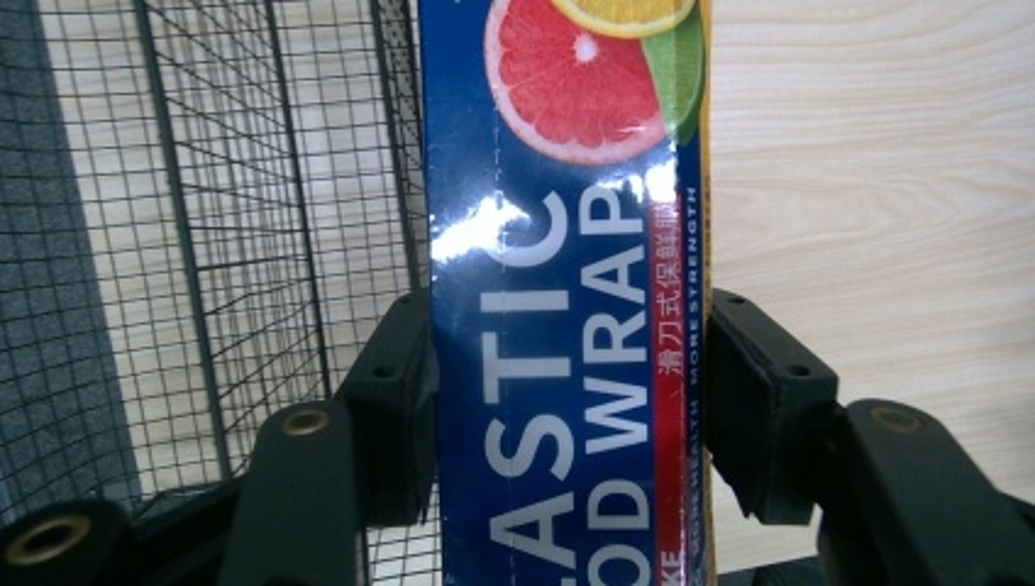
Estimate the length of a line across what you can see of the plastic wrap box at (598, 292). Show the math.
True span ~ 4.2 cm
Endpoints: (430, 294), (701, 291)
Span in the image = sqrt((701 - 430)**2 + (294 - 291)**2) = 271 px
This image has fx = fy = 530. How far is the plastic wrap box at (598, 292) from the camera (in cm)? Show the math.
Distance from the camera = focal length * true span / span in the image = 530 * 4.2 / 271 = 8.2 cm
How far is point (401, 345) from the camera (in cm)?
8.0
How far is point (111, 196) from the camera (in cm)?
29.6
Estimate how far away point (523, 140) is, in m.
0.08
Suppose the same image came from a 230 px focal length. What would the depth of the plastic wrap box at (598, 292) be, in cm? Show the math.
Distance from the camera = focal length * true span / span in the image = 230 * 4.2 / 271 = 3.6 cm
